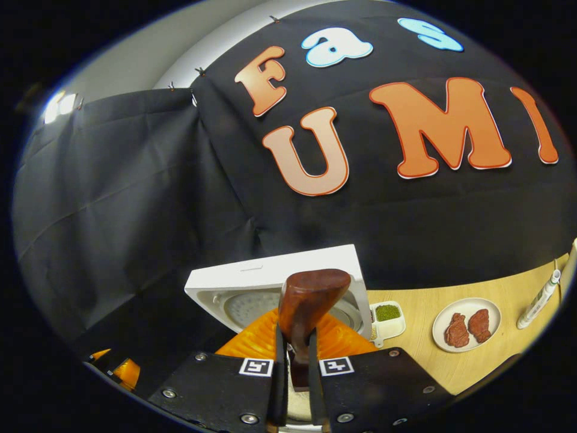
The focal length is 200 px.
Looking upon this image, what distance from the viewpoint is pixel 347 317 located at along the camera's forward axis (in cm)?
19.3

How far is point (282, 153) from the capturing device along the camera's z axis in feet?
2.19

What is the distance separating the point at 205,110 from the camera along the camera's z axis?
81.9 centimetres

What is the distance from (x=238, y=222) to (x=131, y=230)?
0.54 metres

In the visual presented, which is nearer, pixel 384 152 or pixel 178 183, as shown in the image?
pixel 384 152

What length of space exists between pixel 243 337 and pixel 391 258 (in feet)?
2.11

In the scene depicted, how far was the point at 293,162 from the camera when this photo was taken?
660 millimetres

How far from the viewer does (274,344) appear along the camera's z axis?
0.08 meters

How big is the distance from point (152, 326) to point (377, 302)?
2.824 feet

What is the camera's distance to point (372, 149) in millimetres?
486

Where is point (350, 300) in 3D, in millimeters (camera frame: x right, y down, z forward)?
(63, 97, 173)

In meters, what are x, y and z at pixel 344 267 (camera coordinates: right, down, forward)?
(0.049, 0.050, 0.157)

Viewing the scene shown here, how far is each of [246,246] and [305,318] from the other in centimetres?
91.7

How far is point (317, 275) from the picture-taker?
8.6 centimetres

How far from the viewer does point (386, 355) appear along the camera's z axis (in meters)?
0.06

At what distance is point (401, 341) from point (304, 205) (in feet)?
2.00

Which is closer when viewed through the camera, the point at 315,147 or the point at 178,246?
the point at 315,147

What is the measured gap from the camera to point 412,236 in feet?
1.72

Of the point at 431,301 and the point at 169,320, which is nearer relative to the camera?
the point at 431,301

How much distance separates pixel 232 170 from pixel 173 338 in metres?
0.92

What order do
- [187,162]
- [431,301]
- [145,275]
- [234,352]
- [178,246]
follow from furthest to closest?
[187,162]
[178,246]
[145,275]
[431,301]
[234,352]

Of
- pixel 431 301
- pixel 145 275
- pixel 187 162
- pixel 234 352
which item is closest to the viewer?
pixel 234 352

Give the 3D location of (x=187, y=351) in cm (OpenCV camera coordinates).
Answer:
(-44.6, 65.4, 54.5)
